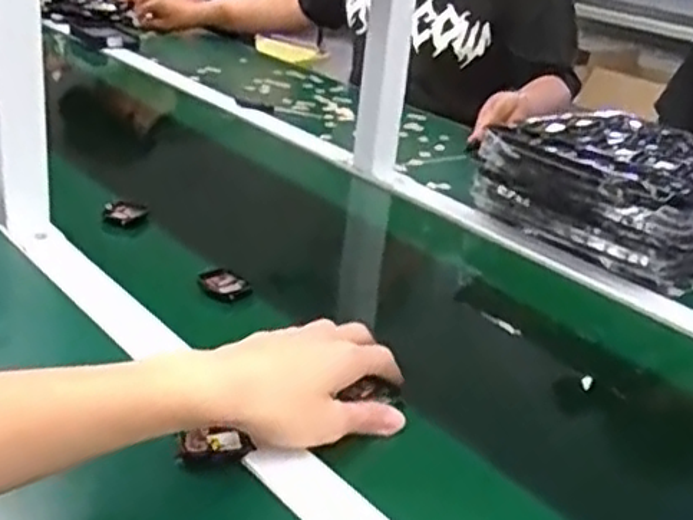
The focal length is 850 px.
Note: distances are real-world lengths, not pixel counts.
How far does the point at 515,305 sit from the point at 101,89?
163.7 centimetres

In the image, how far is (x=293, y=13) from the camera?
1874 millimetres

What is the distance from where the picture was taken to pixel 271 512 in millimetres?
490

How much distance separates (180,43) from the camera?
1892 mm

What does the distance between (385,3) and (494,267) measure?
32.7 cm

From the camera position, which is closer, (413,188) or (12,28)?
(12,28)

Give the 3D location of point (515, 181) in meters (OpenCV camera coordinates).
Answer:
(0.189, -0.087, 0.939)

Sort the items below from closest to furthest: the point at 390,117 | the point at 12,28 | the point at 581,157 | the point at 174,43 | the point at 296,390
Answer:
1. the point at 296,390
2. the point at 12,28
3. the point at 581,157
4. the point at 390,117
5. the point at 174,43

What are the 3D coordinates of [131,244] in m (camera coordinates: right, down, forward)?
(-0.215, -0.015, 0.864)

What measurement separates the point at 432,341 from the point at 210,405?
40.02 inches

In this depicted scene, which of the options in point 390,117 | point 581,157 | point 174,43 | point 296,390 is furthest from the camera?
point 174,43

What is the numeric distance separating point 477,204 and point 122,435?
617mm

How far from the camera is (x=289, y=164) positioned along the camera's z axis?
142.5cm

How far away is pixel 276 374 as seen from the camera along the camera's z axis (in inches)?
20.22

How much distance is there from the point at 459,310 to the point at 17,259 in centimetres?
81.6

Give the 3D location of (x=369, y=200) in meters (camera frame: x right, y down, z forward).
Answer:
(0.031, -0.079, 1.123)

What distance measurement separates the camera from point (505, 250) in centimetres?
96.7

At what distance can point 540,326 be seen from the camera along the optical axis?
0.965 m

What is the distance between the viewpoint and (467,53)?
1.484 m

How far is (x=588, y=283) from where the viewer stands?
0.858m

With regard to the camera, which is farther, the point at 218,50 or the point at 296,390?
the point at 218,50

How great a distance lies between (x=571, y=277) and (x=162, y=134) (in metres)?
1.828
